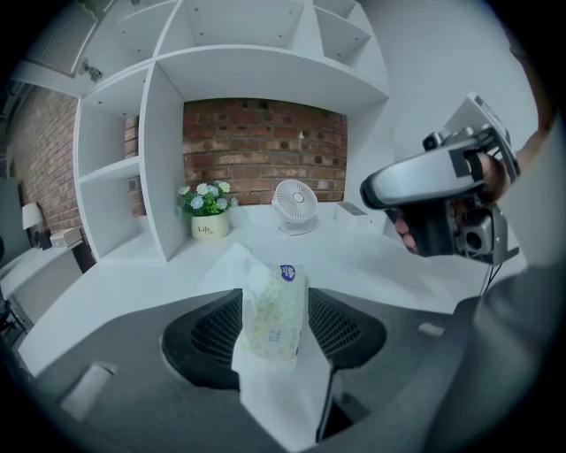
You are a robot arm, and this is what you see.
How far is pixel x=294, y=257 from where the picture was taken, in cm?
34.1 centimeters.
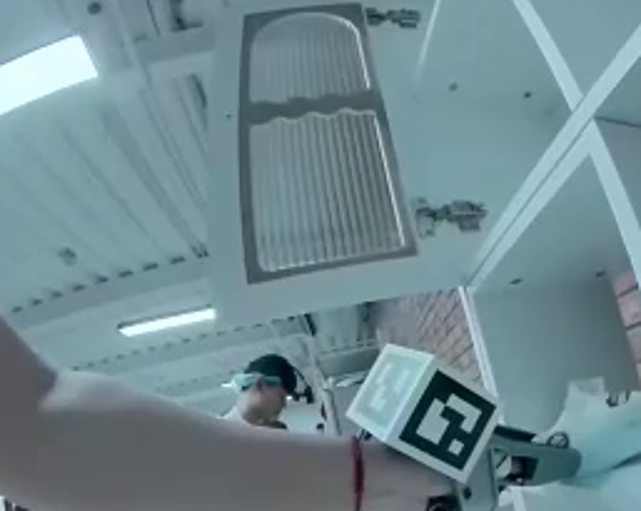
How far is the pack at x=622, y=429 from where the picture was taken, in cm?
23.3 centimeters.
